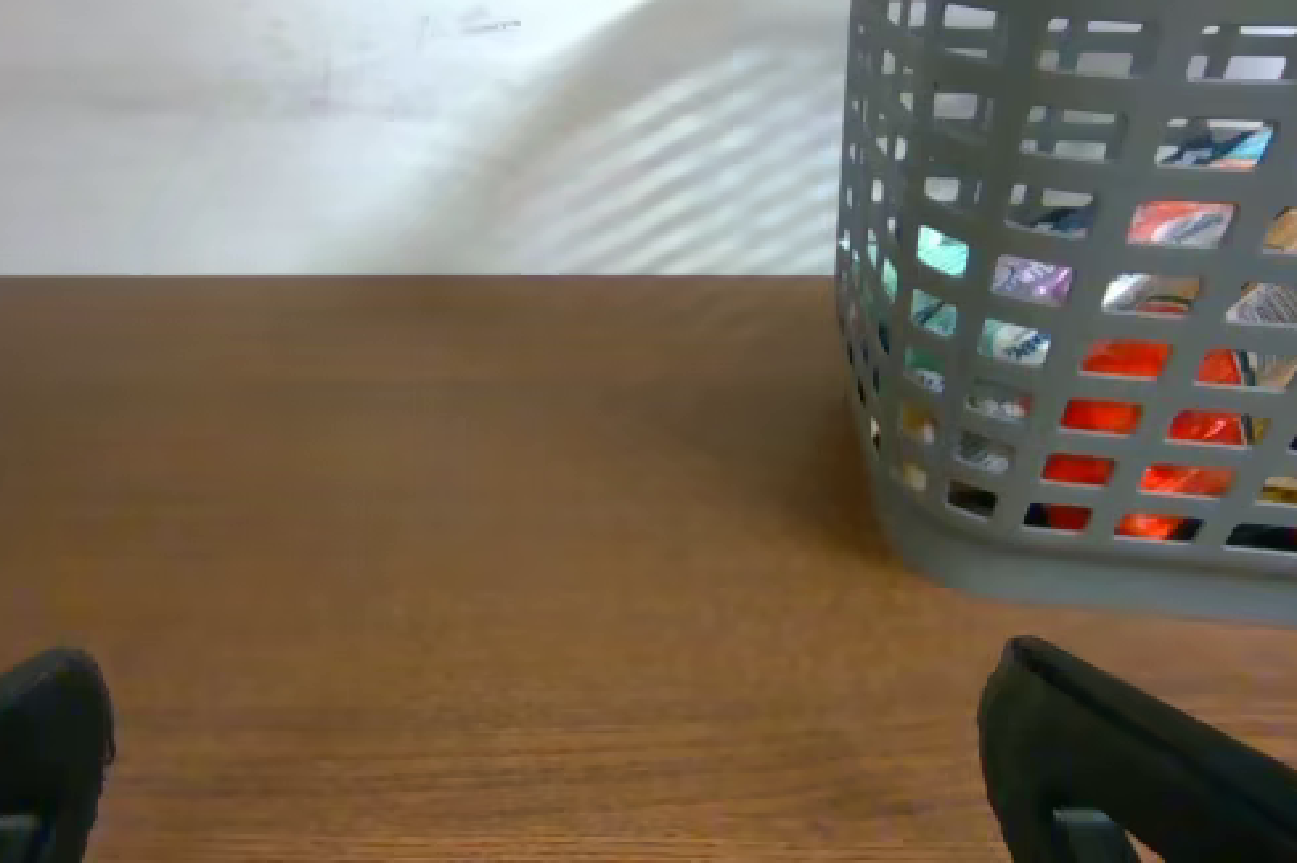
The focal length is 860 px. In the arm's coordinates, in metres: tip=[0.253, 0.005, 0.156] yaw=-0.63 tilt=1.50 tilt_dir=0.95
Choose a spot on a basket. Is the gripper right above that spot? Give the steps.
Basket: at (1126, 258)
Going straight down, the gripper lands: below the image
Offset right in the image ≈ 0.163 m
Offset up in the image ≈ 0.171 m
Image right, in the arm's axes = (cos(yaw), sin(yaw)) = (cos(-0.63), sin(-0.63)) = (0.808, -0.589)
Image up, in the arm's axes = (-sin(yaw), cos(yaw)) = (0.589, 0.808)
Move = offset right * image right + offset up * image up = 0.163 * (0.808, -0.589) + 0.171 * (0.589, 0.808) = (0.232, 0.042) m
New position = tip + move = (0.253, 0.005) + (0.232, 0.042) = (0.485, 0.047) m
Length of the move = sqrt(0.232^2 + 0.042^2) = 0.236 m
Lined up (within 0.02 m)? 0.236 >= 0.02, so no
